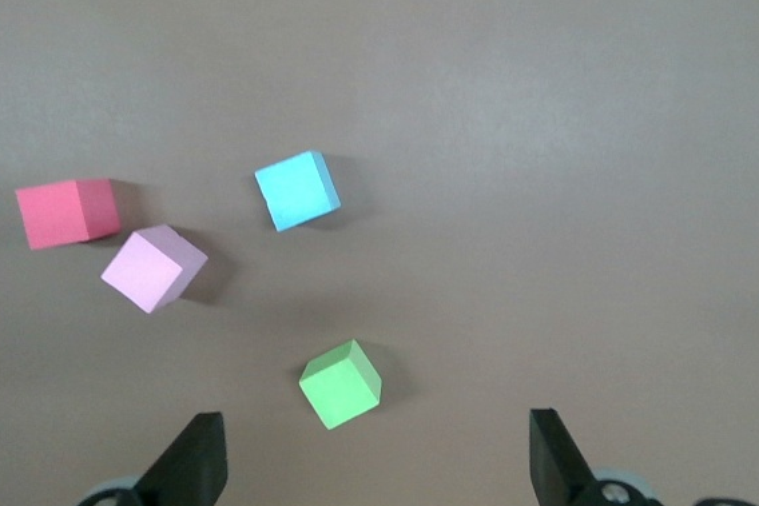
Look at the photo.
Q1. If a pointer landed on the green block @ (340, 381) when it was meant for the pink block @ (157, 263), which direction would correct it, left or right?
Options: right | left
A1. left

Q2. If a cursor that belongs on the pink block @ (157, 263) sat on the green block @ (340, 381) instead, which way would it be off, left or right?
Options: right | left
A2. right

